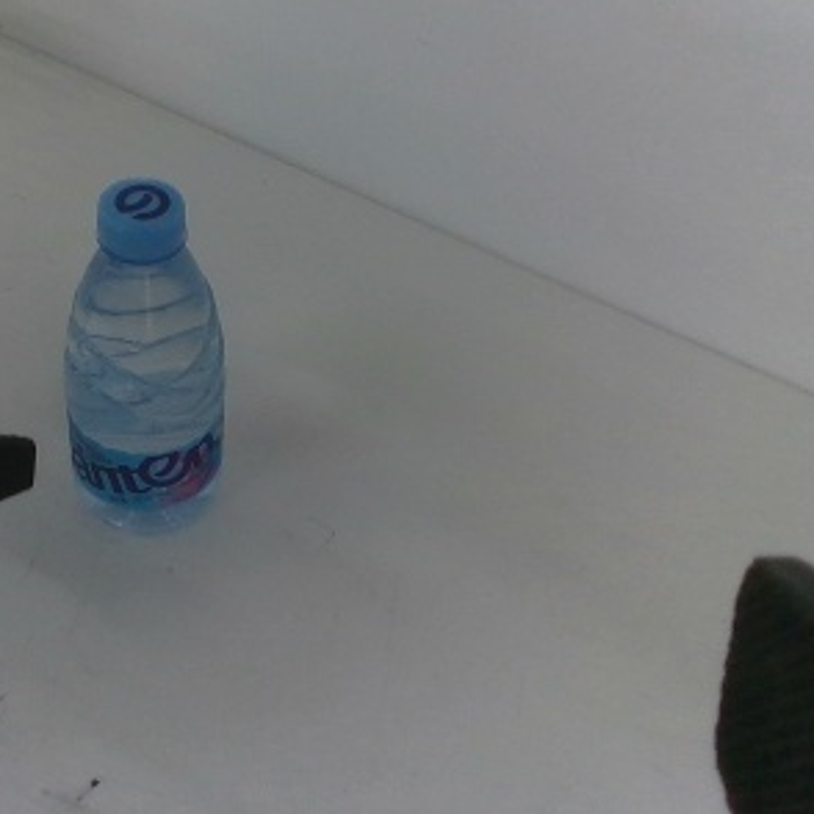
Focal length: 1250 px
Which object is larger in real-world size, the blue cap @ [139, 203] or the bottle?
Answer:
The bottle
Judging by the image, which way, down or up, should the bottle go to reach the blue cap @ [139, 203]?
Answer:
Up
